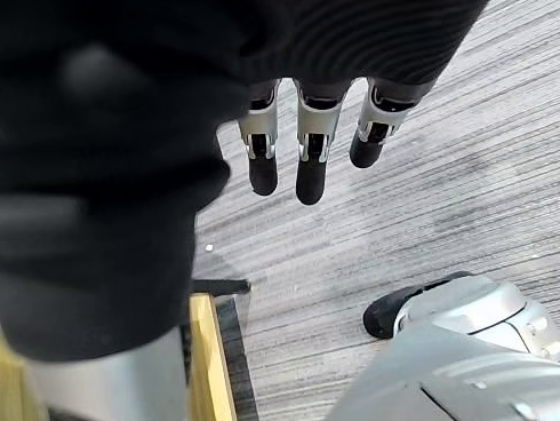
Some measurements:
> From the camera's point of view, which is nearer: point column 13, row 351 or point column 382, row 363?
Should be point column 13, row 351.
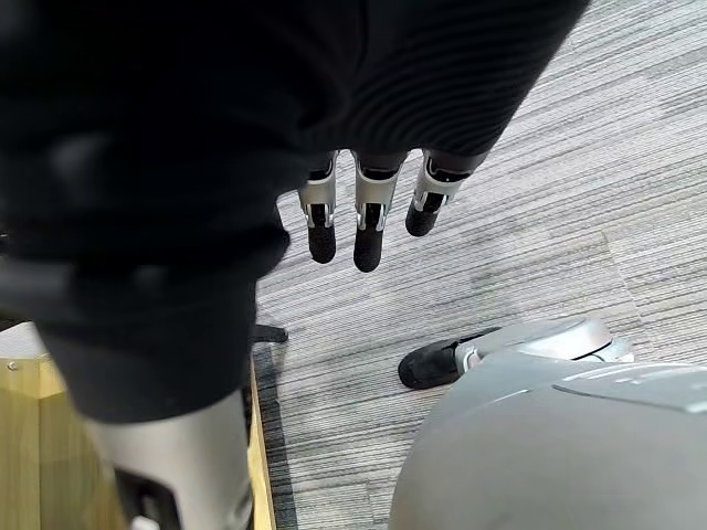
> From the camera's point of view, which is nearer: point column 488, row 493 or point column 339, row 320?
Should be point column 488, row 493.
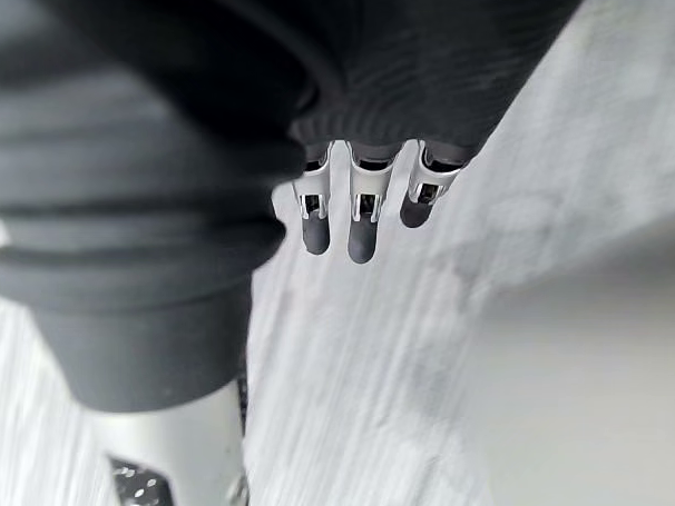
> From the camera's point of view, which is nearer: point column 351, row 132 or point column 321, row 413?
Should be point column 351, row 132.
